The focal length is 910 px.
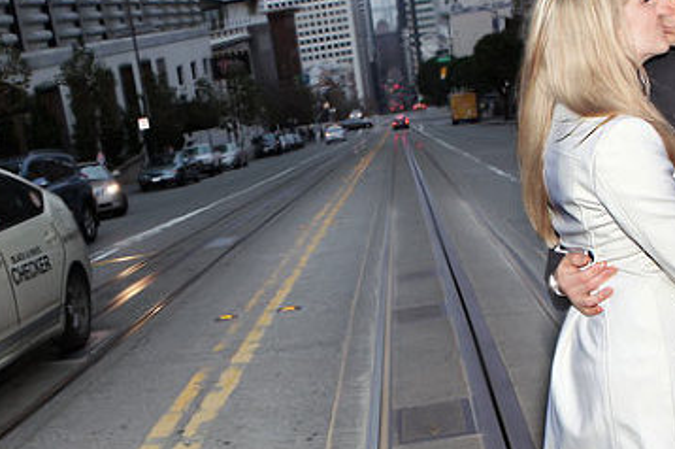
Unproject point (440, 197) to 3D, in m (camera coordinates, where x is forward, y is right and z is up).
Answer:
(17.89, 1.97, 0.50)

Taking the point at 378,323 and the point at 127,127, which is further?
the point at 127,127

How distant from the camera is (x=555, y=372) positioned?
2.43 meters

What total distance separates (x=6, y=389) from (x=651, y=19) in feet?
19.2

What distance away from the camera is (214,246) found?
47.4ft

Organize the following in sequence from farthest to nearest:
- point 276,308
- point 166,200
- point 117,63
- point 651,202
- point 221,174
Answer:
point 117,63, point 221,174, point 166,200, point 276,308, point 651,202

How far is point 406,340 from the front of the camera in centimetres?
729

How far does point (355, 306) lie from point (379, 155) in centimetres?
3192

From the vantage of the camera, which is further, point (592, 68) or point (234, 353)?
point (234, 353)

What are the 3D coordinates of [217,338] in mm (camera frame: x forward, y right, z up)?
(7928, -1063, -1013)

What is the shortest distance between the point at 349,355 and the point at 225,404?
1.34m

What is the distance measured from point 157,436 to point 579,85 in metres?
3.99

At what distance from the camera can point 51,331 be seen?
23.4 feet

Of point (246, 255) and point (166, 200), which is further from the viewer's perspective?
point (166, 200)

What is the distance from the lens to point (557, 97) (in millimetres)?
2272

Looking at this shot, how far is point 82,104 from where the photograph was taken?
1694 inches

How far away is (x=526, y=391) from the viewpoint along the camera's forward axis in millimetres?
5647

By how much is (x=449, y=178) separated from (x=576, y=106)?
66.1ft

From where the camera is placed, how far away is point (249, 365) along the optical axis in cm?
692

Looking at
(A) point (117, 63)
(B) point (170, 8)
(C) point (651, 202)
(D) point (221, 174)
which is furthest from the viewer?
(B) point (170, 8)

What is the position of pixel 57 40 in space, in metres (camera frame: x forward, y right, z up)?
(49.47, -15.25, 9.93)

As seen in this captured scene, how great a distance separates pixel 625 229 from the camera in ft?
7.02

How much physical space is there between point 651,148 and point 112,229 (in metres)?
19.2
